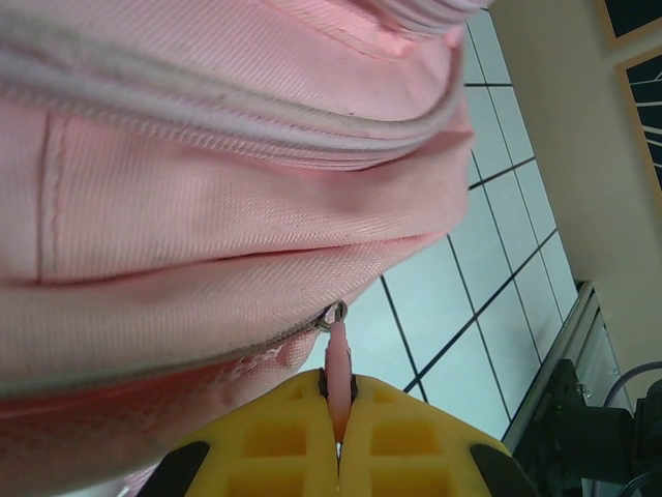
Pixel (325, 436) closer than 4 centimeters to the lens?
No
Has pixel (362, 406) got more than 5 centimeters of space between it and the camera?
Yes
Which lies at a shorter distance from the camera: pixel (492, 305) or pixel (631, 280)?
Pixel (492, 305) is closest.
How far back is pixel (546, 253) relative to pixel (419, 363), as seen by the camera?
Depth difference is 22.6 centimeters.
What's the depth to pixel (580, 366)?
Close to 50.3 centimeters.
